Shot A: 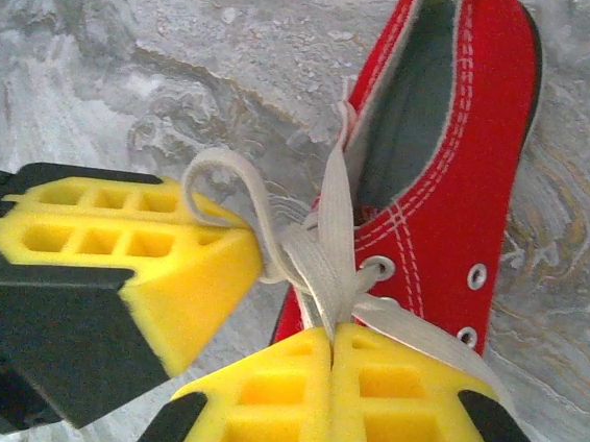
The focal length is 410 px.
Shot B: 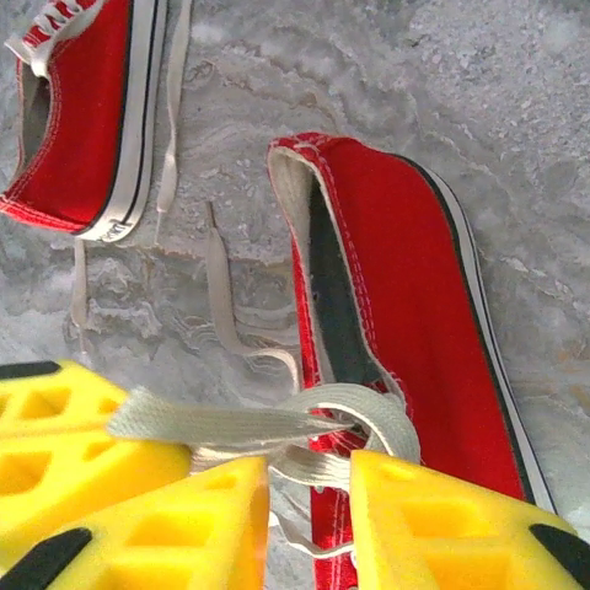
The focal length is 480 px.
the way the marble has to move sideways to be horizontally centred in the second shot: left.
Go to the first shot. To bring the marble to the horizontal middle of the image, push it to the right.
